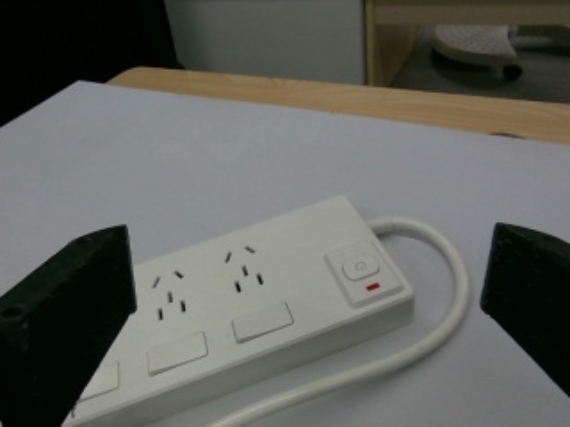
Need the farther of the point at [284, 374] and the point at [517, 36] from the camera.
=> The point at [517, 36]
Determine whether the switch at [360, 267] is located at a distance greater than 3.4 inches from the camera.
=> Yep
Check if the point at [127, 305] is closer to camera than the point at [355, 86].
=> Yep
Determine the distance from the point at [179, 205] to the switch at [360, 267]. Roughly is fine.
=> 6 inches
